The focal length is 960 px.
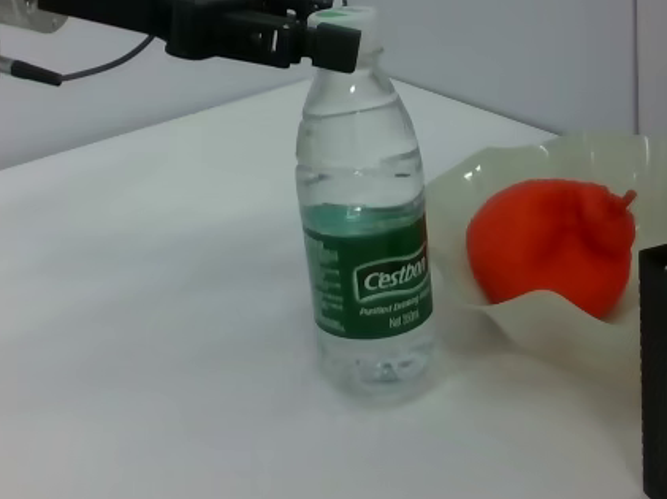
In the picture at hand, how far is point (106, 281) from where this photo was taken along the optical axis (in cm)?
65.3

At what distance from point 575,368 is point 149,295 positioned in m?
0.279

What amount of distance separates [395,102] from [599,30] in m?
0.312

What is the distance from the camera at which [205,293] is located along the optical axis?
617mm

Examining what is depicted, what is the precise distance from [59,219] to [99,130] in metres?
0.195

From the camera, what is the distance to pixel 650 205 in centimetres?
58.8

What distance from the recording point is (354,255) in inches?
17.31

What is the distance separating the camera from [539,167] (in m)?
0.598

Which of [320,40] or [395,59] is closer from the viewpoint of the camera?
[320,40]

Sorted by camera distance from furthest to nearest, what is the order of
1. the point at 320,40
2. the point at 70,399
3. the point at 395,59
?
the point at 395,59
the point at 70,399
the point at 320,40

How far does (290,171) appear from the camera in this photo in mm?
784

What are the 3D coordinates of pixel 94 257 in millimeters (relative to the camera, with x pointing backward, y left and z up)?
(-690, 171, -6)

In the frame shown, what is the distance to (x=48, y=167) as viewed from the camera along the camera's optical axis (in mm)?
875

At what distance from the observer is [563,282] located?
495mm

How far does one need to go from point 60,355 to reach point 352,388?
195 mm

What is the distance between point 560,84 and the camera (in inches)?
29.26

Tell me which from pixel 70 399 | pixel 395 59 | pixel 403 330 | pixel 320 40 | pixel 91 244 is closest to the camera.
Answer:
pixel 320 40

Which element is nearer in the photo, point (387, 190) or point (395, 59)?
point (387, 190)

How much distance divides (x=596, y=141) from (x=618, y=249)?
0.124 meters

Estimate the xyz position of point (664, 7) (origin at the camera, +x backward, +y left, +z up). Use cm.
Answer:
(-62.3, -21.5, 15.8)

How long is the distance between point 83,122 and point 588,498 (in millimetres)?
663

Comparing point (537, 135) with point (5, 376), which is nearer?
point (5, 376)

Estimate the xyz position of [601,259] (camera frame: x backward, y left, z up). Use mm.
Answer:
(-501, -139, -5)
